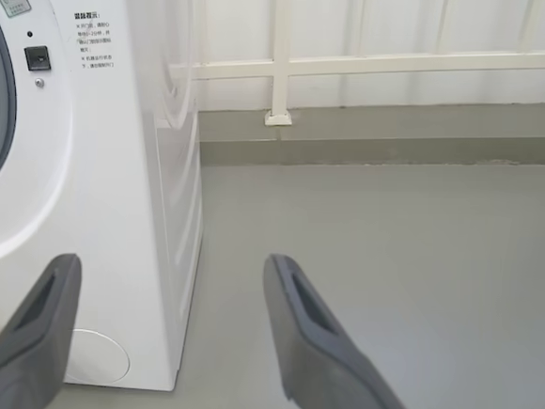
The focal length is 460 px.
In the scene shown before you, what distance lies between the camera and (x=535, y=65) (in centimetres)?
124.1

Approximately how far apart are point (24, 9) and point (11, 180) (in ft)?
0.58

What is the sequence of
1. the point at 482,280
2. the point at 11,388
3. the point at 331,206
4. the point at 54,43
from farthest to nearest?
the point at 331,206
the point at 482,280
the point at 54,43
the point at 11,388

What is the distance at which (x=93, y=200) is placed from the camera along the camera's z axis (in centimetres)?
44.0

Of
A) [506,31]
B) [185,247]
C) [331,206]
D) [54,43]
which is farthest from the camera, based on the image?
[506,31]

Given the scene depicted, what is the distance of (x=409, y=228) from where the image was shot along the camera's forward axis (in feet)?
3.22

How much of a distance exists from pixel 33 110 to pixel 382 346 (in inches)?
22.21

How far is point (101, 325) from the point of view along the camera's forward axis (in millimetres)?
527

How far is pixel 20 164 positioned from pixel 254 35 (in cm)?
87.9

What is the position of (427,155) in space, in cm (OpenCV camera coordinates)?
(35.0, -11.5, 121.4)

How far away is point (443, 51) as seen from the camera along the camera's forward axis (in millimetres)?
1241

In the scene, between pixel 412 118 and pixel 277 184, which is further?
pixel 412 118

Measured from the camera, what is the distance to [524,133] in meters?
1.23

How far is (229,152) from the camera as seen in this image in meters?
1.19

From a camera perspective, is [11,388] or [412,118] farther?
[412,118]

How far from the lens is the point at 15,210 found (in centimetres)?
46.0

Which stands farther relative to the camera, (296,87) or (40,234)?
(296,87)

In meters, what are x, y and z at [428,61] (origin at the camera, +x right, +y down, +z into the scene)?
(0.361, -0.340, 1.221)

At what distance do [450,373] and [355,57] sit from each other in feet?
2.59

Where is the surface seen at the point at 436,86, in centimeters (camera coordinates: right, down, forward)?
(42.3, -31.6, 137.5)

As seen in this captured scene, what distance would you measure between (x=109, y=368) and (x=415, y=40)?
3.452 ft

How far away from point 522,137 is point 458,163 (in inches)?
5.56

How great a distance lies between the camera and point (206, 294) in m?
0.79
